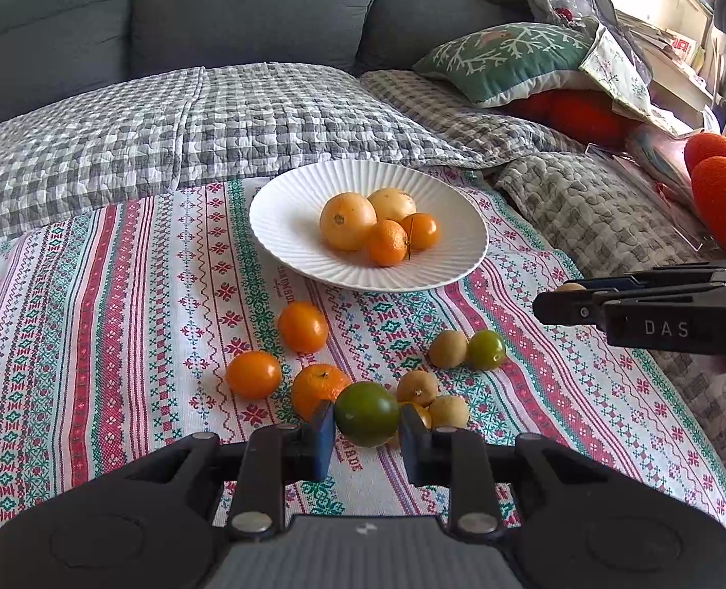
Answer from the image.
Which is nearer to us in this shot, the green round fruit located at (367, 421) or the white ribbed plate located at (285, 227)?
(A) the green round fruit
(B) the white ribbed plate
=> A
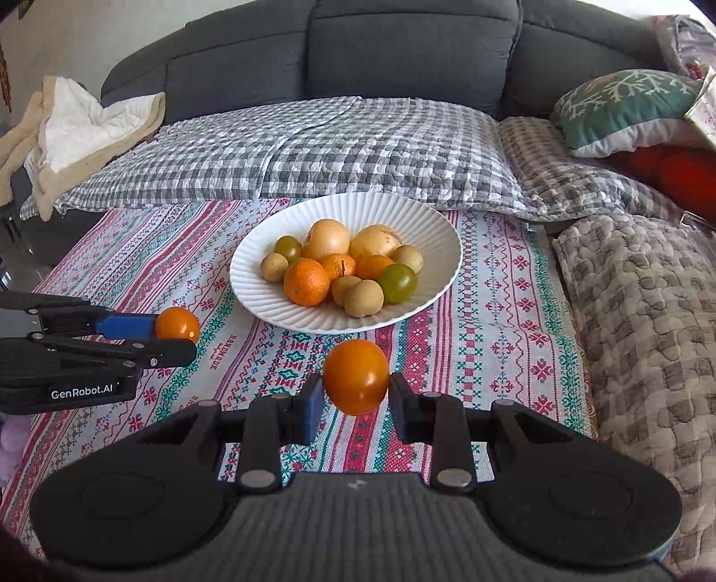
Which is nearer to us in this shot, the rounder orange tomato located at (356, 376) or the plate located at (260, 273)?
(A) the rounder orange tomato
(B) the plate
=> A
